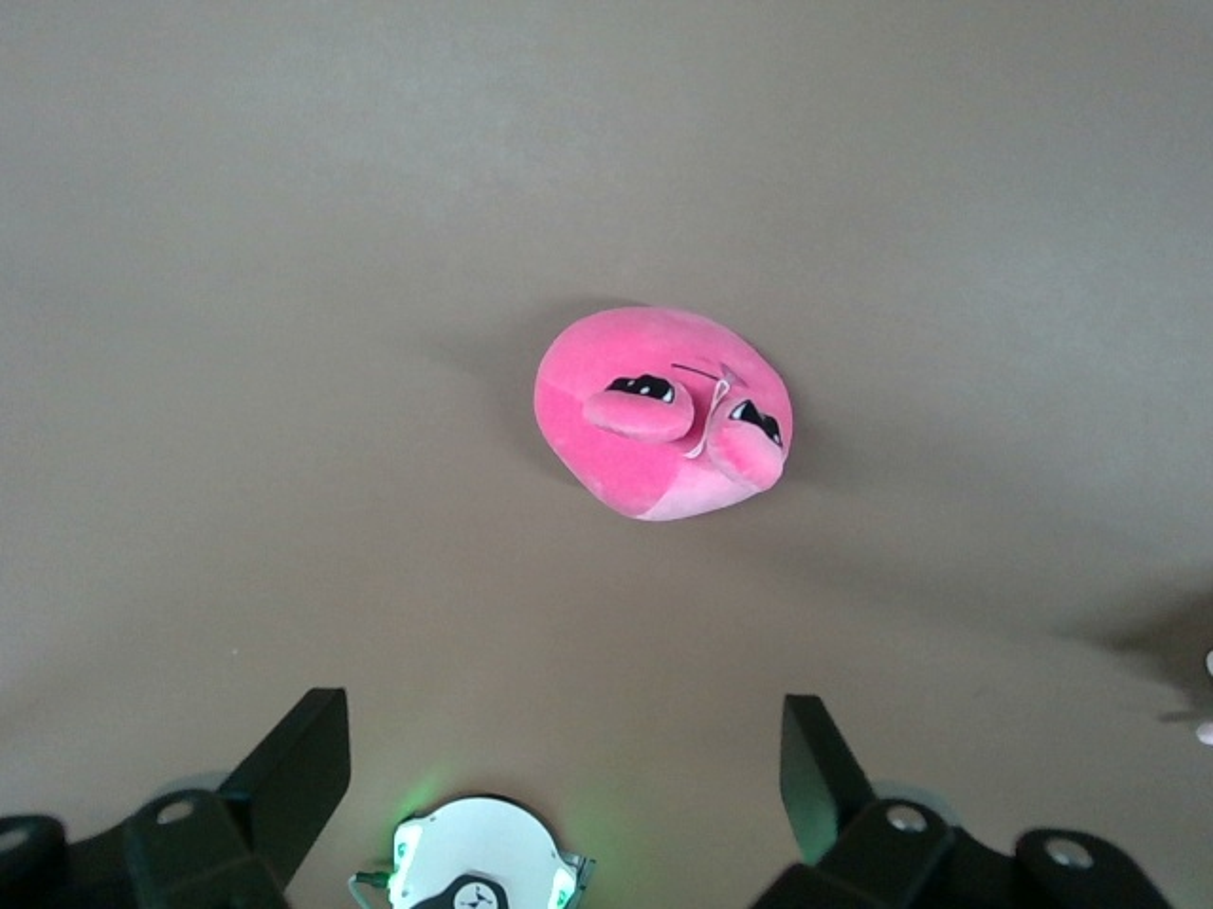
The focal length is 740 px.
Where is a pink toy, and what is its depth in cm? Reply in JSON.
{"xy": [664, 411], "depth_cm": 41.2}
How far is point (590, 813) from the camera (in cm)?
70.6
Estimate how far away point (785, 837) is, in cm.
69.8
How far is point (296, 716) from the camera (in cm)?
13.6
